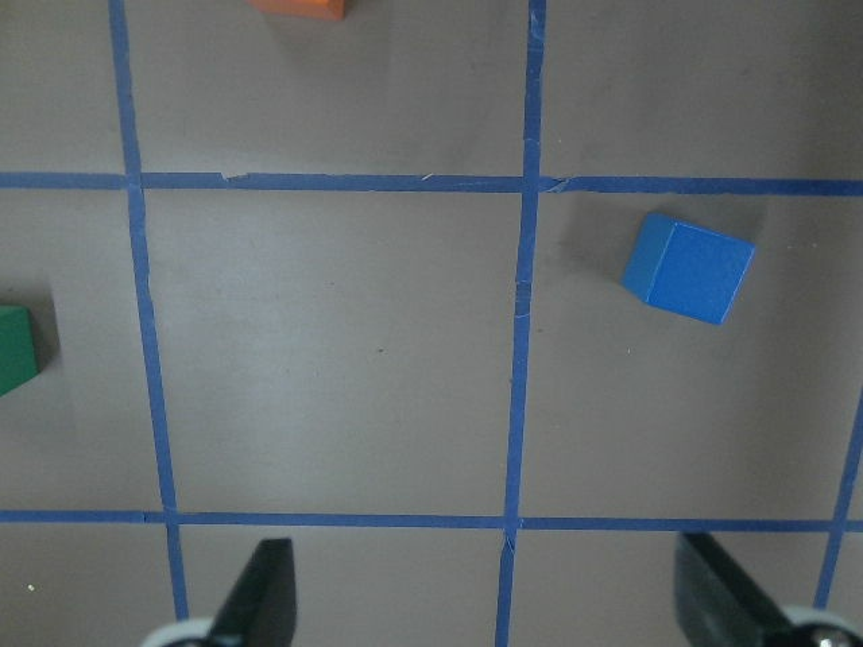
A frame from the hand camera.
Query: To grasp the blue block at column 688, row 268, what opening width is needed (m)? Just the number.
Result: 0.064
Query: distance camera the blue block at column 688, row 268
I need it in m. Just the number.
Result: 0.348
